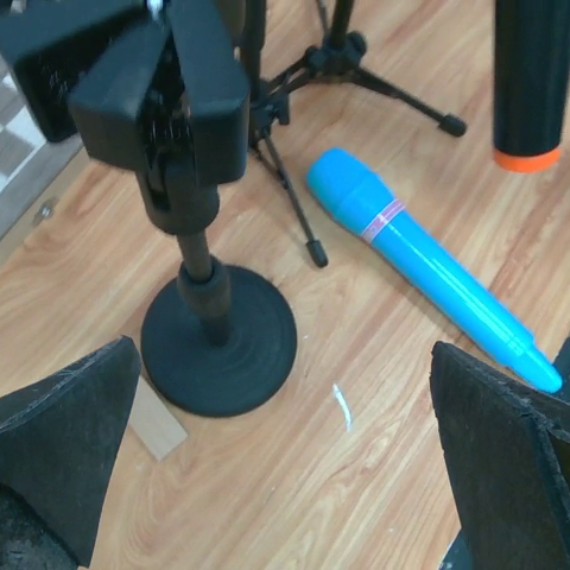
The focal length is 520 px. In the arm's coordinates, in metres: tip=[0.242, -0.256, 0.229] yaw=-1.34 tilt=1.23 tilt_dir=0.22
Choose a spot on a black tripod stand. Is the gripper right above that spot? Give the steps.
Black tripod stand: pixel (127, 71)
Going straight down, the gripper lands at: (272, 420)
Offset right in the picture ≈ -0.033 m
Offset up in the picture ≈ 0.041 m
Picture right, in the arm's axes = (cos(yaw), sin(yaw)) = (cos(-1.34), sin(-1.34)) = (0.229, -0.973)
Picture up, in the arm's axes = (-sin(yaw), cos(yaw)) = (0.973, 0.229)
Move = offset right × picture right + offset up × picture up = -0.033 × (0.229, -0.973) + 0.041 × (0.973, 0.229) = (0.032, 0.041) m
Target = tip + move = (0.242, -0.256) + (0.032, 0.041) = (0.274, -0.215) m
Distance to move = √(0.032² + 0.041²) = 0.052 m
Lined up (within 0.02 m)? 0.052 ≥ 0.02, so no
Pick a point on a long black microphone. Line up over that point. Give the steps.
Long black microphone: pixel (551, 40)
Going straight down, the gripper lands at: (272, 420)
Offset right in the picture ≈ 0.112 m
Offset up in the picture ≈ 0.136 m
Picture right, in the arm's axes = (cos(yaw), sin(yaw)) = (cos(-1.34), sin(-1.34)) = (0.229, -0.973)
Picture up, in the arm's axes = (-sin(yaw), cos(yaw)) = (0.973, 0.229)
Move = offset right × picture right + offset up × picture up = 0.112 × (0.229, -0.973) + 0.136 × (0.973, 0.229) = (0.158, -0.078) m
Target = tip + move = (0.242, -0.256) + (0.158, -0.078) = (0.400, -0.334) m
Distance to move = √(0.158² + (-0.078)²) = 0.176 m
Lined up already (within 0.02 m)? 0.176 ≥ 0.02, so no
